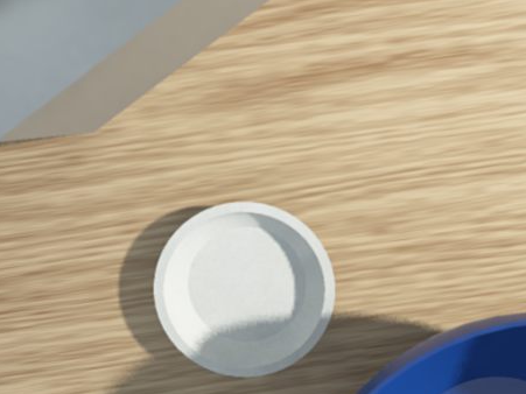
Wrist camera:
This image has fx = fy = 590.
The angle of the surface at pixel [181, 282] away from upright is 53 degrees.
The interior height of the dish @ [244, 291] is 0.006 meters.
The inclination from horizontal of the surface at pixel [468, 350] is 42 degrees.
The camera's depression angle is 80 degrees.
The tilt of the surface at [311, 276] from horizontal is 38 degrees.
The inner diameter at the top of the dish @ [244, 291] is 0.047 meters.
